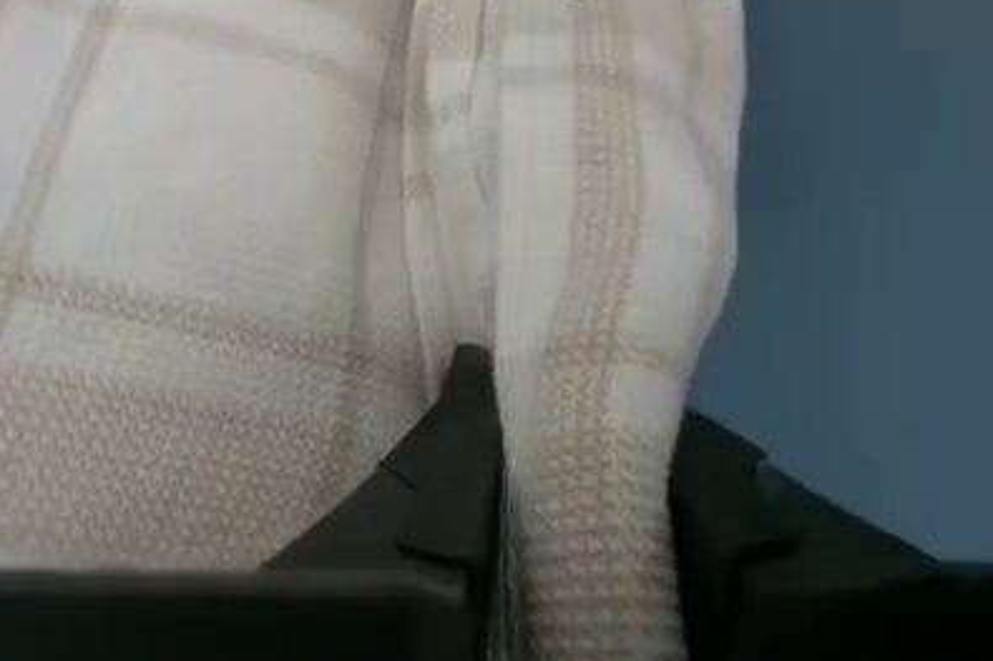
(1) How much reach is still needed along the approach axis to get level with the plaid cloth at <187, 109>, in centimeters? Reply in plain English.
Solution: Counting only the direction the gripper points, the plaid cloth at <187, 109> is ahead of the jaw tips by 1.7 cm.
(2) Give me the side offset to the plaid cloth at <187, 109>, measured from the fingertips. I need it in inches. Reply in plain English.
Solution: The arm's lateral step to align the jaws with the plaid cloth at <187, 109> is 1.9 in to the left.
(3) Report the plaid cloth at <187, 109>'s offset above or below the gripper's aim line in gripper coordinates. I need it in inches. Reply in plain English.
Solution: For the arm to point straight at the plaid cloth at <187, 109>, its up/down shift in the gripper's own frame is 1.5 in up.
